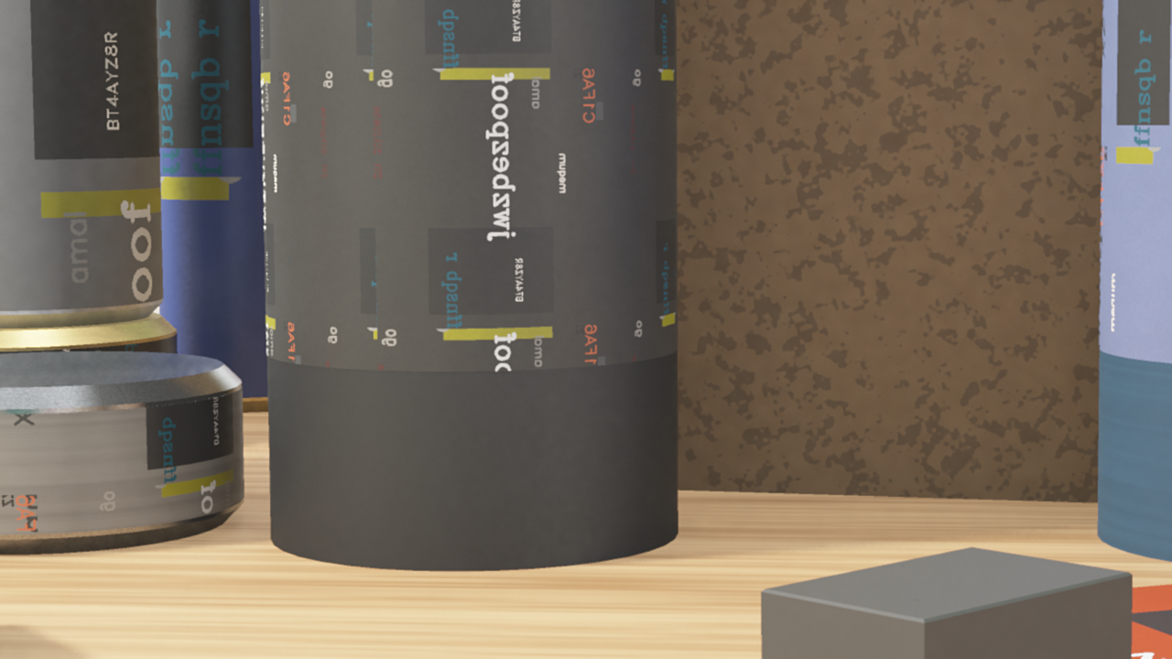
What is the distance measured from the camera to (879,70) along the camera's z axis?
0.556 meters

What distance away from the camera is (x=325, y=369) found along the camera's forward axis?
18.98 inches

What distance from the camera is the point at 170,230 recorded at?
734 millimetres

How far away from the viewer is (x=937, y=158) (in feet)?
1.819

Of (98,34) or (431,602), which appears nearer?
(431,602)

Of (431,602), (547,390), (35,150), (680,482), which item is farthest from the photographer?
(35,150)

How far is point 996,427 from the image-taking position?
0.557 m

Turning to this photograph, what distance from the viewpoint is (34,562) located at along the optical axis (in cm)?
48.9

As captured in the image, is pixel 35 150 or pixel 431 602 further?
pixel 35 150

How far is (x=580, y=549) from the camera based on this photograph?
1.580ft

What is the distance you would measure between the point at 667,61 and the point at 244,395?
27.4 centimetres

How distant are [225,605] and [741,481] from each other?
0.166 m

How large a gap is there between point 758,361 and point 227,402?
0.421 ft

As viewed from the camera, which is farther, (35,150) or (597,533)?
(35,150)

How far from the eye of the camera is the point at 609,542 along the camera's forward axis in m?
0.486

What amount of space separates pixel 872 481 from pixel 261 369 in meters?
0.236

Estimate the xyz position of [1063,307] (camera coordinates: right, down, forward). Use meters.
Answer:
(0.110, -0.005, 0.550)

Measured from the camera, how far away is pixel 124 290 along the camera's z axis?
2.115 feet

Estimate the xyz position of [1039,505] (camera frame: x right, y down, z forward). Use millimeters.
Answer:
(104, 40, 550)

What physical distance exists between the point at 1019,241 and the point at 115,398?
0.208 meters

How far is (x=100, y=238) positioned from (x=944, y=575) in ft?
1.151

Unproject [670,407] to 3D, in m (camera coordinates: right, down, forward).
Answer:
(0.018, 0.016, 0.504)

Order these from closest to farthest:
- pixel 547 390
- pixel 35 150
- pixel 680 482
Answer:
pixel 547 390
pixel 680 482
pixel 35 150
